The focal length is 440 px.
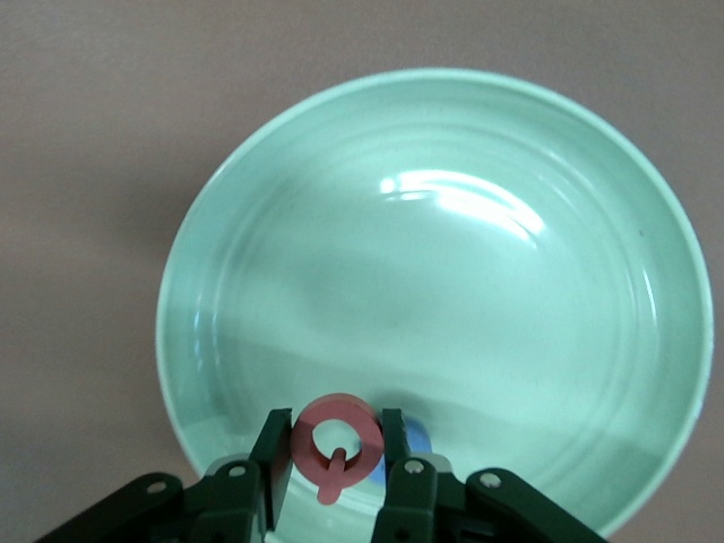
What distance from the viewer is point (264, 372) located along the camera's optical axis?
183 mm

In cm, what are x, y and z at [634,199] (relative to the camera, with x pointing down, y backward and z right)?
(-2.6, -15.2, 9.4)

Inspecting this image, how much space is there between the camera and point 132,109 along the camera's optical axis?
16.9cm

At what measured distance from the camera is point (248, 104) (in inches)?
6.57

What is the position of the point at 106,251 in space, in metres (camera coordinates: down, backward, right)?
(-0.009, -0.180, -0.107)

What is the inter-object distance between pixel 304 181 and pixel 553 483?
15.9 cm

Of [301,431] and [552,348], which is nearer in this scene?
[301,431]

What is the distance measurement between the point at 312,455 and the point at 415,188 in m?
0.103

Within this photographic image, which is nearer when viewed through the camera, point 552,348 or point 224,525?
point 224,525

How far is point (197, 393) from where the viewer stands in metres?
0.171

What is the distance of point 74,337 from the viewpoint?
0.188 meters

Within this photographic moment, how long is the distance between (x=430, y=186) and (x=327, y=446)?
0.117 m

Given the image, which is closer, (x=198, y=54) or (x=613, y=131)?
(x=613, y=131)

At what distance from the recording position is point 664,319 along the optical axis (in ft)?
0.529

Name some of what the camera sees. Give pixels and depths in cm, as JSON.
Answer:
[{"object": "blue letter", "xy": [417, 433], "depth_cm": 18.0}]

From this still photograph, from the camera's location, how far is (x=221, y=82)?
0.543 feet

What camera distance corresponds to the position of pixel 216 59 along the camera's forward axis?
0.164m

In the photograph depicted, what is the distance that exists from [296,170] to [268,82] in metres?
0.036
